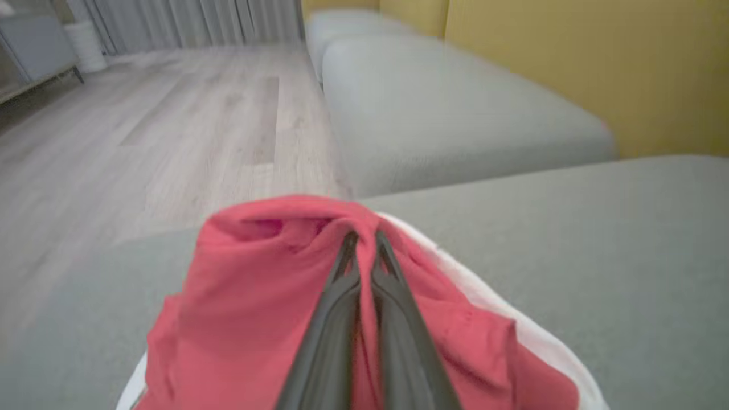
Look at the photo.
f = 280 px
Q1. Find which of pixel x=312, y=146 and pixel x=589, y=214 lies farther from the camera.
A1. Pixel x=312, y=146.

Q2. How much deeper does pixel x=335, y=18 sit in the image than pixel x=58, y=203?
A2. 832 mm.

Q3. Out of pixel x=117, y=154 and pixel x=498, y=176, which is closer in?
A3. Pixel x=498, y=176.

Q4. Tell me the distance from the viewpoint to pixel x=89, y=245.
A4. 788 mm.

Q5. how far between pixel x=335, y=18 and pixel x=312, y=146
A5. 1122 mm.

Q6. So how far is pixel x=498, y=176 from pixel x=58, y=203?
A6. 1398 mm.

